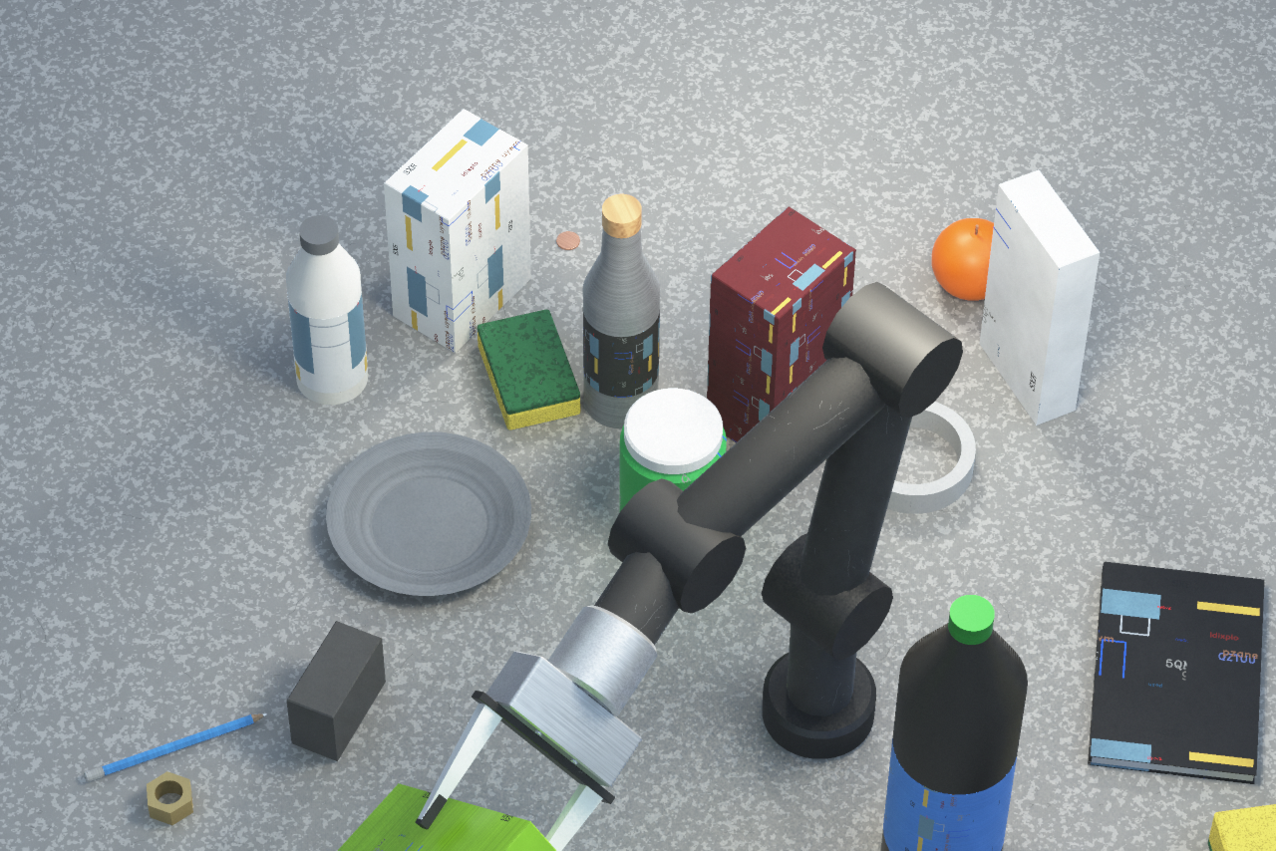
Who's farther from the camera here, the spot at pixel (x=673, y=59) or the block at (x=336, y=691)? The spot at pixel (x=673, y=59).
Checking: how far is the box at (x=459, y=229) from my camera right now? 2.95m.
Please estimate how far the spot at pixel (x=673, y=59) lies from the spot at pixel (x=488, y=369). 0.39m.
